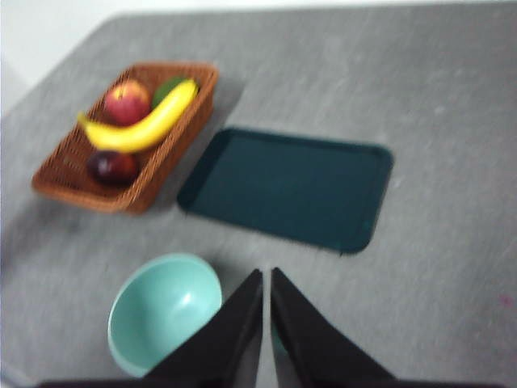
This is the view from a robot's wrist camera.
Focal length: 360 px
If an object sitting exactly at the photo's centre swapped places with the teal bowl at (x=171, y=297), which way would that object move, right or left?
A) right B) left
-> B
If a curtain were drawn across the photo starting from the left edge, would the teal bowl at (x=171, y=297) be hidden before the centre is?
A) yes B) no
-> A
